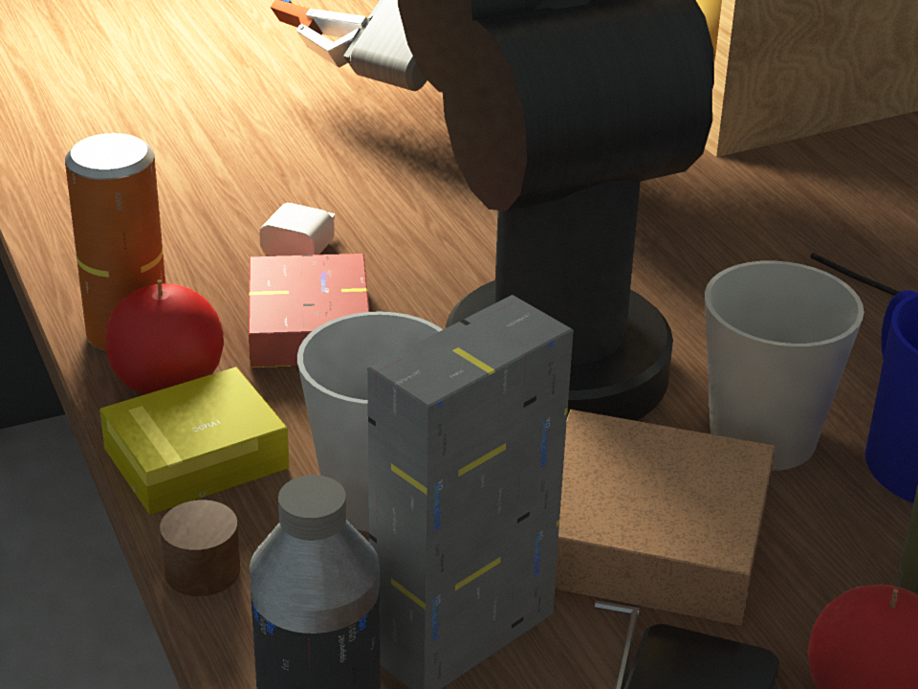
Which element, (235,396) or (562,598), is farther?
(235,396)

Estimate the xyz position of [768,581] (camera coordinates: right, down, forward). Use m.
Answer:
(0.167, 0.128, 0.921)

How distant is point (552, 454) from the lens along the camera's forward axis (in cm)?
82.8

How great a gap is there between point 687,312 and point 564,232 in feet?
0.642

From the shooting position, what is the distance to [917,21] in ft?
4.407

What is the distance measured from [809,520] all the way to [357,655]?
0.307 meters

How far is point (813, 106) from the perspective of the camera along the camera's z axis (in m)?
1.340

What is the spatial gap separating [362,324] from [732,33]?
1.507ft

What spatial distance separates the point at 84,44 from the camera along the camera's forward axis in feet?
4.812

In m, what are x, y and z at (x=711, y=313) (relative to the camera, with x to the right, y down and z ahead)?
(0.142, -0.017, 0.960)

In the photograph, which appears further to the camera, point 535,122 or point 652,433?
point 652,433

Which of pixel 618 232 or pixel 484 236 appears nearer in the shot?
pixel 618 232

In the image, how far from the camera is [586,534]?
893 millimetres

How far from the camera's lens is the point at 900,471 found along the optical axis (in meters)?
0.975

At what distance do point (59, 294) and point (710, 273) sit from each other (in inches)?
17.45

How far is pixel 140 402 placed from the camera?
3.250ft

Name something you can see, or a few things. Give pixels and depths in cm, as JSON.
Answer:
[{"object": "mug", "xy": [897, 401], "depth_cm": 95.9}, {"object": "box", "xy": [467, 488], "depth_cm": 78.9}]

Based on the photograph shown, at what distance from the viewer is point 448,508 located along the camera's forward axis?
0.785 m
